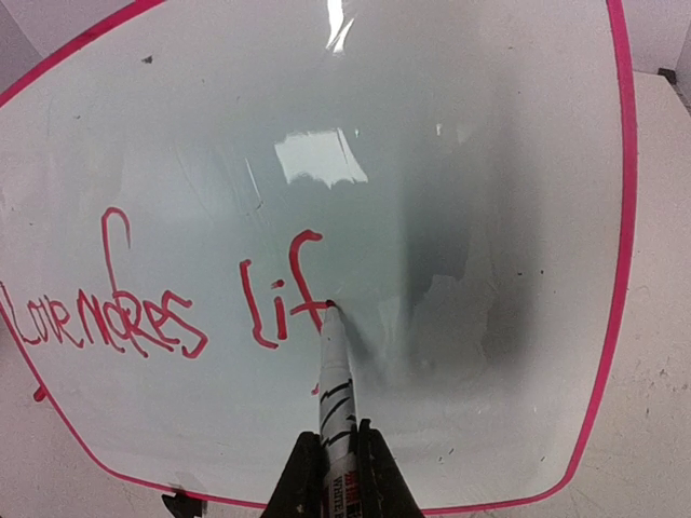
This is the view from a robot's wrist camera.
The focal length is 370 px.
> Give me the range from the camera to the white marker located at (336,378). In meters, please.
Around 0.103 m
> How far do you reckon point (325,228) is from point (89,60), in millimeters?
Around 118 mm
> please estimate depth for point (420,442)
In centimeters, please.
Around 16.0 cm
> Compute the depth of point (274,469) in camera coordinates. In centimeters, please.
Around 18.7 cm
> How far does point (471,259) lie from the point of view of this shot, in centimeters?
Around 12.1 cm
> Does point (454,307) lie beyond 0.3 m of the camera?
No
